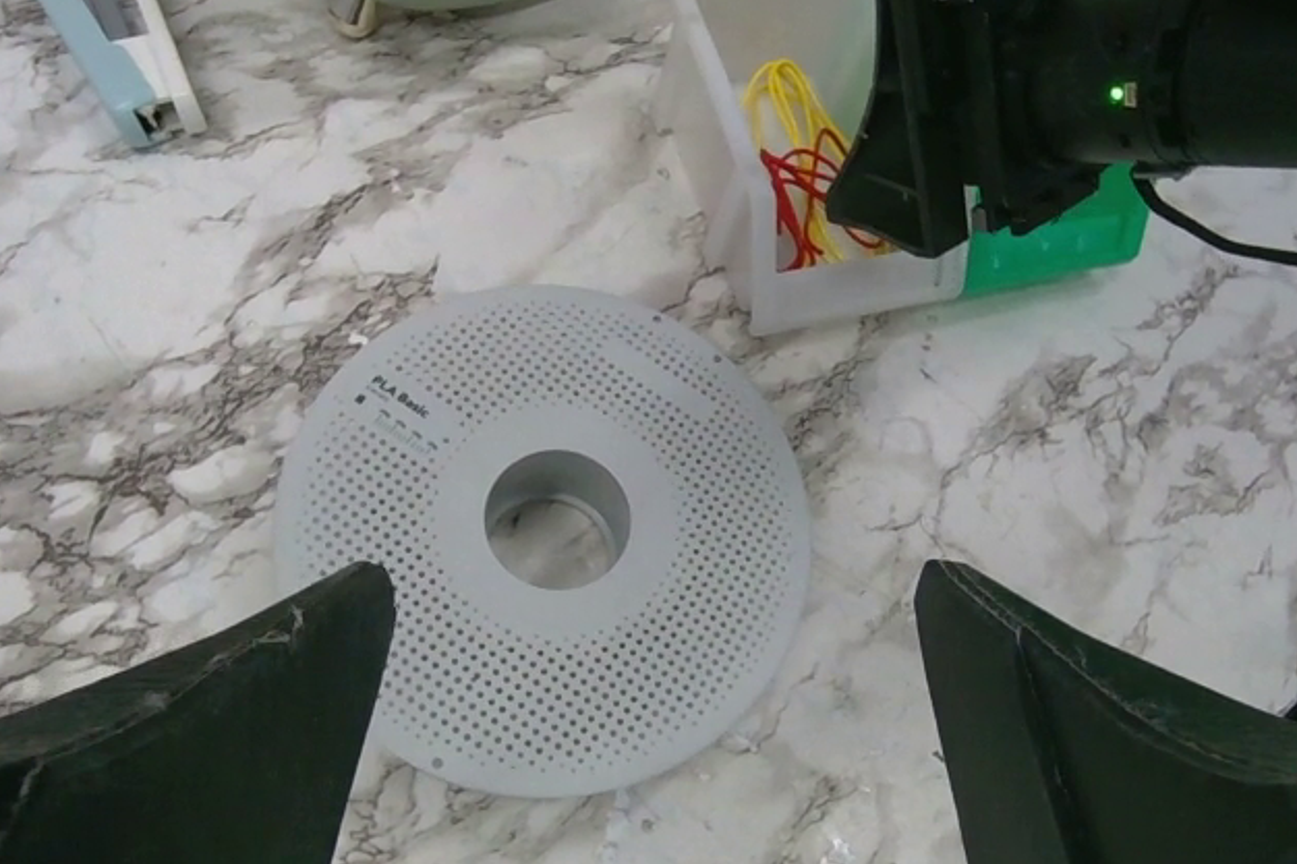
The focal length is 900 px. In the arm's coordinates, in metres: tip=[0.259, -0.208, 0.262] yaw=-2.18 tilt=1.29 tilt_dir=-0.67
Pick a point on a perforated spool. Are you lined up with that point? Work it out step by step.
Perforated spool: pixel (562, 690)
Going straight down, the gripper lands at: (557, 725)
Offset right in the picture: about 0.001 m
Offset up in the picture: about 0.012 m
Picture right, in the arm's axes = (cos(yaw), sin(yaw)) = (cos(-2.18), sin(-2.18)) = (-0.572, -0.820)
Picture up, in the arm's axes = (-sin(yaw), cos(yaw)) = (0.820, -0.572)
Move = offset right * picture right + offset up * picture up = 0.001 * (-0.572, -0.820) + 0.012 * (0.820, -0.572) = (0.009, -0.008) m
Target = tip + move = (0.259, -0.208) + (0.009, -0.008) = (0.268, -0.216) m
Length of the move = sqrt(0.009^2 + (-0.008)^2) = 0.012 m
Lined up (within 0.02 m)? 0.012 < 0.02, so yes
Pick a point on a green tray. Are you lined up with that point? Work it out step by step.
Green tray: pixel (1092, 239)
Going straight down, the gripper lands at: (557, 725)
Offset right in the picture: about 0.276 m
Offset up in the picture: about 0.268 m
Picture right, in the arm's axes = (cos(yaw), sin(yaw)) = (cos(-2.18), sin(-2.18)) = (-0.572, -0.820)
Picture up, in the arm's axes = (-sin(yaw), cos(yaw)) = (0.820, -0.572)
Move = offset right * picture right + offset up * picture up = 0.276 * (-0.572, -0.820) + 0.268 * (0.820, -0.572) = (0.062, -0.380) m
Target = tip + move = (0.259, -0.208) + (0.062, -0.380) = (0.321, -0.588) m
Length of the move = sqrt(0.062^2 + (-0.380)^2) = 0.385 m
Lined up (within 0.02 m)? 0.385 >= 0.02, so no
